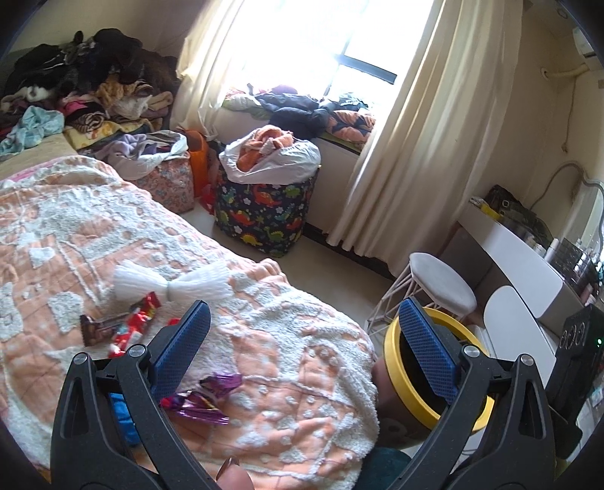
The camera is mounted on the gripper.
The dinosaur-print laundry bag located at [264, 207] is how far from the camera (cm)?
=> 108.9
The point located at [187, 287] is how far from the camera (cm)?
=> 23.3
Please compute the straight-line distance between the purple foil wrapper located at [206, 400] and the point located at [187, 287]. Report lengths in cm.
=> 12.7
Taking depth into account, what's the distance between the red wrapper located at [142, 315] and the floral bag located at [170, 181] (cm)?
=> 113.4
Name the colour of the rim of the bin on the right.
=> The rim of the bin is yellow.
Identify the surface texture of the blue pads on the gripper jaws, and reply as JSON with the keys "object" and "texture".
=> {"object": "blue gripper pads", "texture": "ridged"}
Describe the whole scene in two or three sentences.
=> A bed with a fluffy patterned blanket fills the left side of a cluttered bedroom, with several shiny wrappers and a bundle of white material lying on it. Clothes are heaped in the far corner and on the sill of a bright window, with stuffed bags below. On the right are a white desk or vanity, a stool and a bin, and black gripper jaws with ridged pads show in the foreground.
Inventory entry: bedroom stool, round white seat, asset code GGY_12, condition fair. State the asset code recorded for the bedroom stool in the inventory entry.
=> The asset code recorded for the bedroom stool is GGY_12.
